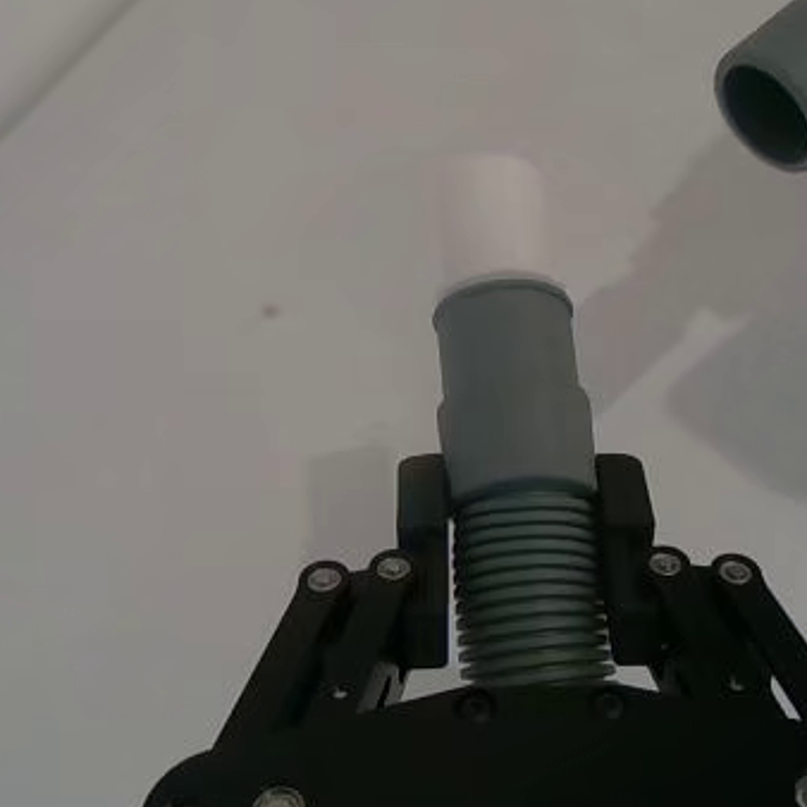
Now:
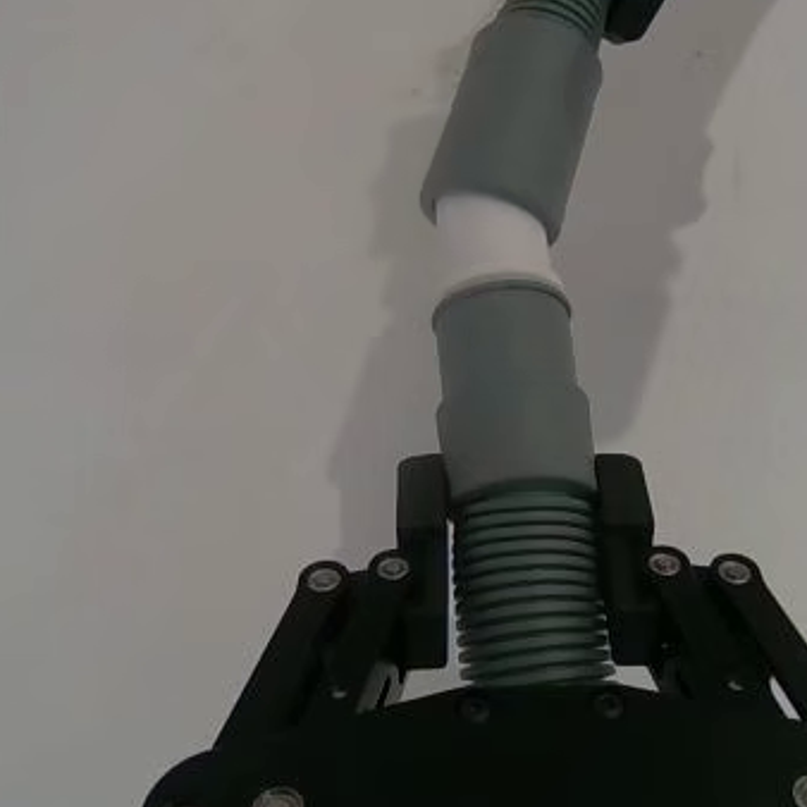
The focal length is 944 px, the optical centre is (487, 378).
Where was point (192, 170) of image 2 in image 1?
[520, 156]
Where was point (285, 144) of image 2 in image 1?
[614, 152]
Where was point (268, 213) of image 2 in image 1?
[584, 215]
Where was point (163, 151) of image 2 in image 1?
[497, 132]
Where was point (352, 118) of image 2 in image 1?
[685, 141]
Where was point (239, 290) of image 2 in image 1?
hidden
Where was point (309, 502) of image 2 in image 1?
hidden
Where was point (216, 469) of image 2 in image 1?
hidden
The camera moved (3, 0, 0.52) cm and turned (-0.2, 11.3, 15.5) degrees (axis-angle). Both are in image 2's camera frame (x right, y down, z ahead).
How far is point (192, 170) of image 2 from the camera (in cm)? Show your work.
Same point in image 1: (520, 156)
Lens distortion: small
With the camera's turn undone = (520, 156) rotated by (0.2, -11.3, -15.5) degrees = (272, 173)
Shift in x = 272 − 192 = 80 px
Pixels from centre = 272 − 487 = -215 px
Depth = (focal length × move right − pixels from centre × move ahead) / shift = (944 × 3 − (-215) × 0.52) / 80 = (2832 − (-111.8)) / 80 = 2943.8 / 80 = 36.8 cm
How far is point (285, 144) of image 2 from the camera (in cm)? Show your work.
Same point in image 1: (614, 152)
Lens distortion: small
With the camera's turn undone = (614, 152) rotated by (0.2, -11.3, -15.5) degrees = (364, 148)
Shift in x = 364 − 285 = 79 px
Pixels from centre = 364 − 487 = -123 px
Depth = (focal length × move right − pixels from centre × move ahead) / shift = (944 × 3 − (-123) × 0.52) / 79 = (2832 − (-63.96)) / 79 = 2895.96 / 79 = 36.7 cm
